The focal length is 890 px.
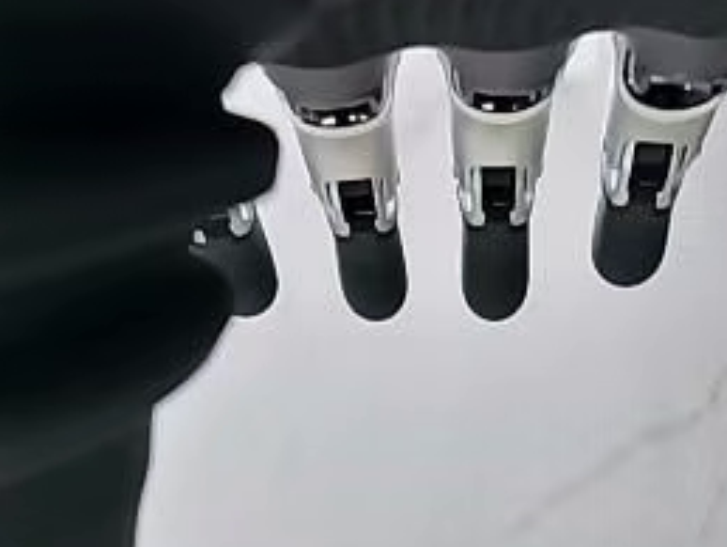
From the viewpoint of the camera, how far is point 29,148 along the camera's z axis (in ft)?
0.179

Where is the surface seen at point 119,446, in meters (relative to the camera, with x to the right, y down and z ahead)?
(-0.017, 0.012, 0.064)

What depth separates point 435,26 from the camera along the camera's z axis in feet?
0.296

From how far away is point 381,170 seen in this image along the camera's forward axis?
0.165 meters

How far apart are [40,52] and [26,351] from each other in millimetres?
17

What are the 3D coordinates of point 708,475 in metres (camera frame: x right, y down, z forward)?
(0.392, 0.227, 0.957)

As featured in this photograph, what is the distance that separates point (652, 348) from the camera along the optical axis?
2.985 feet

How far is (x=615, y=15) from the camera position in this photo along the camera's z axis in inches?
3.59

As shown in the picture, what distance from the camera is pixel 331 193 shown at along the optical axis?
0.546 feet

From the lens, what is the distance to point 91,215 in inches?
2.27

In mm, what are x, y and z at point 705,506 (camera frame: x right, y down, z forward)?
(397, 269, 975)

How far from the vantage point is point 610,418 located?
0.958m

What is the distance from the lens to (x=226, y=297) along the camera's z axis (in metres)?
0.071

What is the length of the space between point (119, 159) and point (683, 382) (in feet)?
3.076
